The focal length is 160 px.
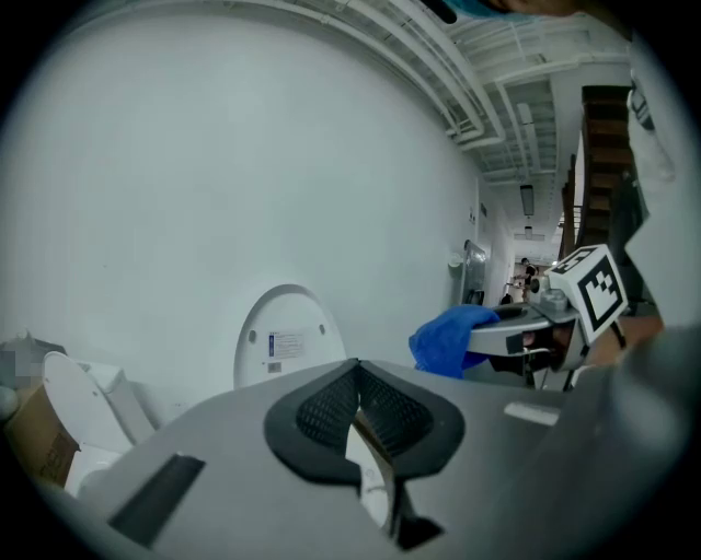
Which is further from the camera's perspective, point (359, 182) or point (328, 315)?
point (359, 182)

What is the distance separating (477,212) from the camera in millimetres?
1709

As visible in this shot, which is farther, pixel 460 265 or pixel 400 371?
pixel 460 265

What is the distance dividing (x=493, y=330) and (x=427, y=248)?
1145mm

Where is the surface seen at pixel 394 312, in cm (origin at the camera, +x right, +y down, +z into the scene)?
(28.4, 21.9, 103.2)

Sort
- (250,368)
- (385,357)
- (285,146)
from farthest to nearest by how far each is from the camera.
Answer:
(385,357)
(285,146)
(250,368)

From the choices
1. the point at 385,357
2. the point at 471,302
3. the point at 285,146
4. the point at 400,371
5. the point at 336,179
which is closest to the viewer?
the point at 400,371

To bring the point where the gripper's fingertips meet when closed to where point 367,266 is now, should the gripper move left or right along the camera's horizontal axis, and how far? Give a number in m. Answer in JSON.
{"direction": "right", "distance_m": 0.080}

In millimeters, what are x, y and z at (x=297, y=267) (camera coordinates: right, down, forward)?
(-221, -46, 665)

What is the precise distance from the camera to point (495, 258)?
2.46m

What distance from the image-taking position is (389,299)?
0.99 m

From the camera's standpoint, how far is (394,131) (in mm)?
868

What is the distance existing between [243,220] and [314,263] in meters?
0.33

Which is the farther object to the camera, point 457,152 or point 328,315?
point 457,152

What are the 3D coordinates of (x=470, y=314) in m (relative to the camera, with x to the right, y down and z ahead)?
(0.132, 0.040, 0.157)

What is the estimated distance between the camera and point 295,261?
0.66m

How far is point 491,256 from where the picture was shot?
7.411 feet

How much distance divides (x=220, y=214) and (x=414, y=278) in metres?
1.12

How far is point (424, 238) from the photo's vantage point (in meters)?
1.12

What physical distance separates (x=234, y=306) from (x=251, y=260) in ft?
0.62

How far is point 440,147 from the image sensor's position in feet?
3.88

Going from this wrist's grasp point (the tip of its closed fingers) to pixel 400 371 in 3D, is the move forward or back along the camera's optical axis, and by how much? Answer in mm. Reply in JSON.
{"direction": "back", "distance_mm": 21}

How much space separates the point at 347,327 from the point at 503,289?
4558 mm

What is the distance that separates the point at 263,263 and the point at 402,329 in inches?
38.18

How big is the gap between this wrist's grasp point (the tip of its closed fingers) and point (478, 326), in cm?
13.5

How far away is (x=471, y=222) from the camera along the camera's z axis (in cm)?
162.7

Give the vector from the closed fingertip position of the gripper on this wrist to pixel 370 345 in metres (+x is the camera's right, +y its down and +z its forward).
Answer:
(0.113, 0.352, 0.846)
